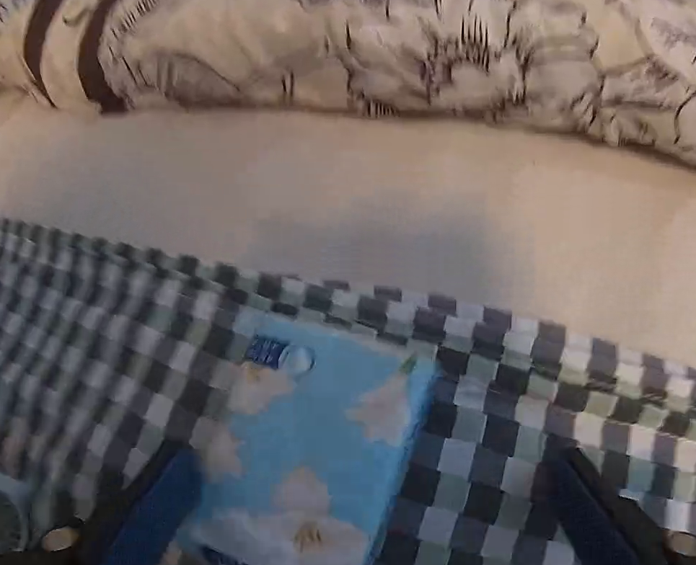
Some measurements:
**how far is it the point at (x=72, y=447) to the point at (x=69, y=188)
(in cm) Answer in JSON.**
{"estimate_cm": 16.2}

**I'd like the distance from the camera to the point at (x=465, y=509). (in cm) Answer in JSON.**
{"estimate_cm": 10.7}

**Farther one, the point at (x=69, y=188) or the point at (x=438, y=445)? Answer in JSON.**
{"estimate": "point at (x=69, y=188)"}

